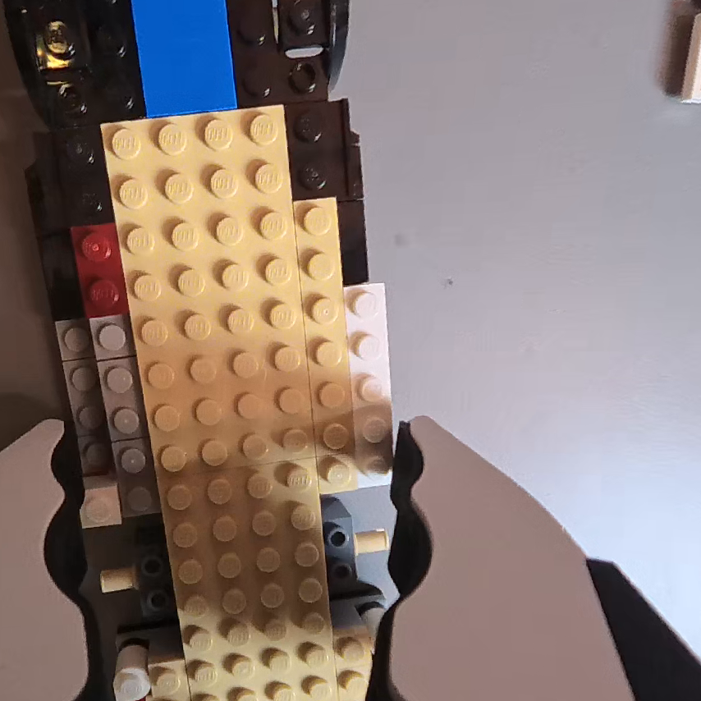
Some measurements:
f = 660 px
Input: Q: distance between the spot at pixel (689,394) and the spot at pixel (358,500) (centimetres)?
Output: 8.3
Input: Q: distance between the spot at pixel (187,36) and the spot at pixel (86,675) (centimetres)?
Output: 10.3
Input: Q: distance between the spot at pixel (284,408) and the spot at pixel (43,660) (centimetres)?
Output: 6.9
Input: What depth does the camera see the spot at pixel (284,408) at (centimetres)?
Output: 12.7
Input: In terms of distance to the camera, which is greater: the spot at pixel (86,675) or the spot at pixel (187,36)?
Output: spot at pixel (187,36)
